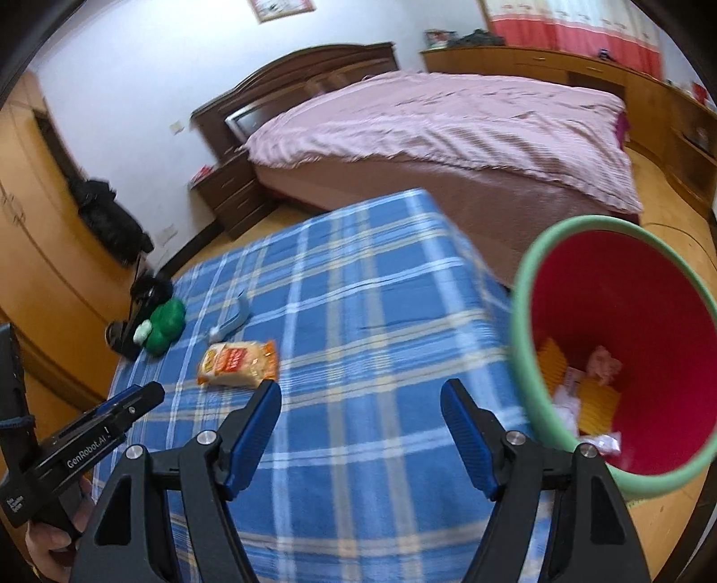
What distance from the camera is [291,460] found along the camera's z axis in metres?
0.177

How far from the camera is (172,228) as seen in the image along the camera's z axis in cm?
168.1

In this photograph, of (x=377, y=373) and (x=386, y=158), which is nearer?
(x=377, y=373)

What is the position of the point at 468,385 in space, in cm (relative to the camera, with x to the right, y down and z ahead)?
(7.4, 4.9, 17.1)

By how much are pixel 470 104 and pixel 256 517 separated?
50.68 inches

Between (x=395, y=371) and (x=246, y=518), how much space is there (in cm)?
16.6

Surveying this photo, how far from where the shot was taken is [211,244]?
1.886 meters

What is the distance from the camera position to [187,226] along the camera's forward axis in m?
1.757

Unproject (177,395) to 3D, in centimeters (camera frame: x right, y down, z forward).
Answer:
(-21.0, 9.6, 25.6)

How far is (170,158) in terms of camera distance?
141.2 centimetres

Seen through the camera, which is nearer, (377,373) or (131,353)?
(377,373)

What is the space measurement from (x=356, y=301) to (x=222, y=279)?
234 mm

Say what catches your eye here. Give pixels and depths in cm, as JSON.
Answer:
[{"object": "blue plaid table", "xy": [359, 305], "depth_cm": 24.9}, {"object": "orange snack packet", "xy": [240, 359], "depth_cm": 22.9}]

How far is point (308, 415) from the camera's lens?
0.645ft

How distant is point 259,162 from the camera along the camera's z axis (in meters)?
1.387

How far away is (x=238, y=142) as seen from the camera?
63.24 inches

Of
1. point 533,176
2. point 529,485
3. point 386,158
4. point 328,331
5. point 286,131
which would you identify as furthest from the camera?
point 286,131

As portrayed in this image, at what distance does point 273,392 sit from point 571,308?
31.7 cm
